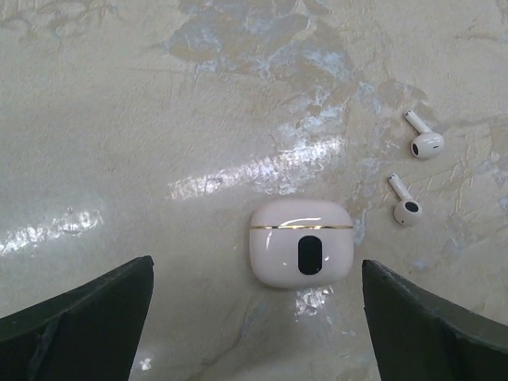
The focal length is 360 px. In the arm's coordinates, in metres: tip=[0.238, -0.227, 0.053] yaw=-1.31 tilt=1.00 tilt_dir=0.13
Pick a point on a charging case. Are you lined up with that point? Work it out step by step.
Charging case: at (302, 246)
Spot straight below the gripper: (248, 265)
Offset right in the image ≈ 0.025 m
Offset up in the image ≈ 0.010 m
Image right, in the arm's axes = (cos(yaw), sin(yaw)) = (cos(-1.31), sin(-1.31)) = (0.258, -0.966)
Image up, in the arm's axes = (-sin(yaw), cos(yaw)) = (0.966, 0.258)
Move = offset right × image right + offset up × image up = 0.025 × (0.258, -0.966) + 0.010 × (0.966, 0.258) = (0.016, -0.022) m
Target = tip + move = (0.238, -0.227) + (0.016, -0.022) = (0.254, -0.249) m
Length of the move = √(0.016² + (-0.022)²) = 0.027 m
Lined up (within 0.02 m)? 0.027 ≥ 0.02, so no
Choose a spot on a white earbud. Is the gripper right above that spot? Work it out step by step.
White earbud: at (427, 144)
Spot straight below the gripper: (248, 265)
Offset right in the image ≈ 0.105 m
Offset up in the image ≈ 0.069 m
Image right, in the arm's axes = (cos(yaw), sin(yaw)) = (cos(-1.31), sin(-1.31)) = (0.258, -0.966)
Image up, in the arm's axes = (-sin(yaw), cos(yaw)) = (0.966, 0.258)
Move = offset right × image right + offset up × image up = 0.105 × (0.258, -0.966) + 0.069 × (0.966, 0.258) = (0.094, -0.084) m
Target = tip + move = (0.238, -0.227) + (0.094, -0.084) = (0.332, -0.311) m
Length of the move = √(0.094² + (-0.084)²) = 0.126 m
Lined up (within 0.02 m)? 0.126 ≥ 0.02, so no
